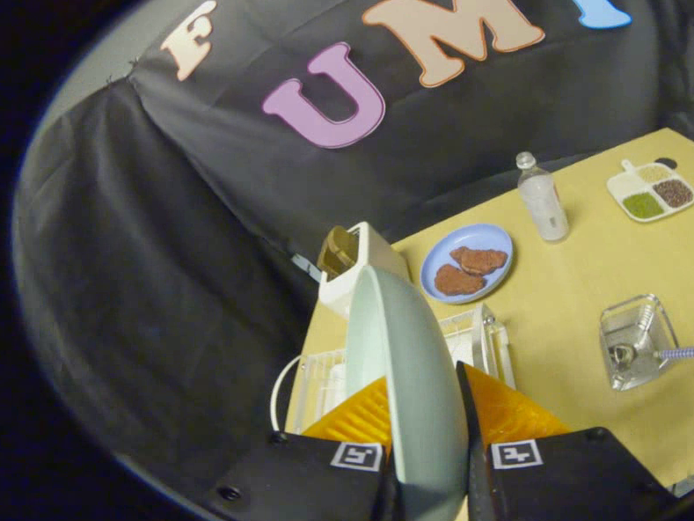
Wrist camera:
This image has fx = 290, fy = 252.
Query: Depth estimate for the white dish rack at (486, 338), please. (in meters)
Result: 0.370
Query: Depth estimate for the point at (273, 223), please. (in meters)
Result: 1.012
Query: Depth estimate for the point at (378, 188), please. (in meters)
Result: 0.881
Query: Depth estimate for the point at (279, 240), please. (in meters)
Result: 1.037
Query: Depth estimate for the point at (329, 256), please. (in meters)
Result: 0.594
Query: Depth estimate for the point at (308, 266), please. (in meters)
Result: 1.059
